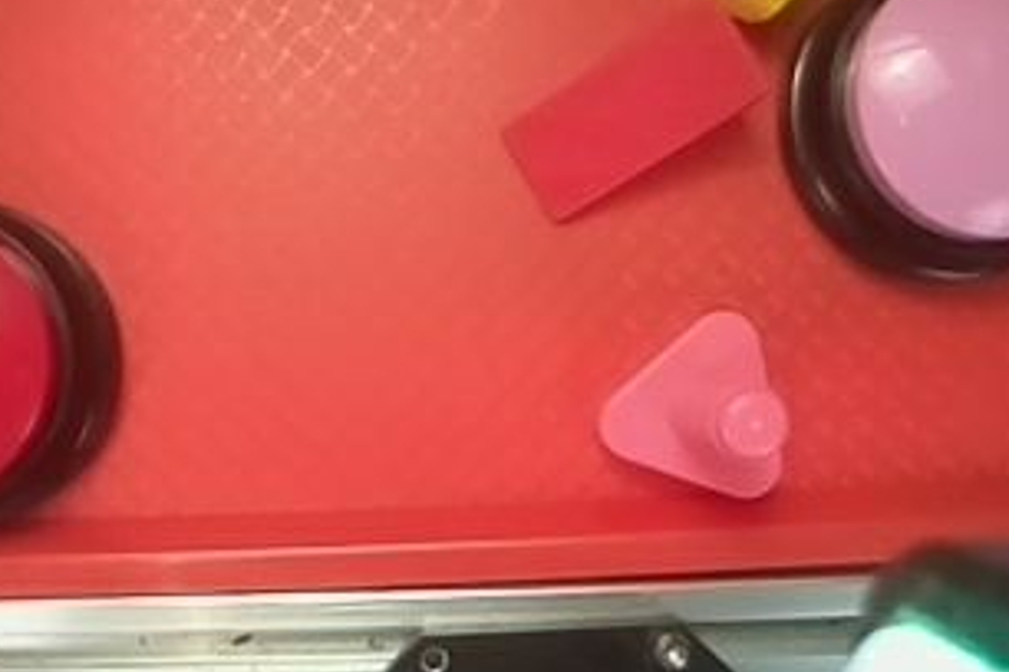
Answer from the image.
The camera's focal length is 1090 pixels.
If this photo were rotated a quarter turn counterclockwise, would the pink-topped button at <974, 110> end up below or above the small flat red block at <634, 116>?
Above.

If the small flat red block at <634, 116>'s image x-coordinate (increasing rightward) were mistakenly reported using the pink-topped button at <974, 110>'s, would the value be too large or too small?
Too large.

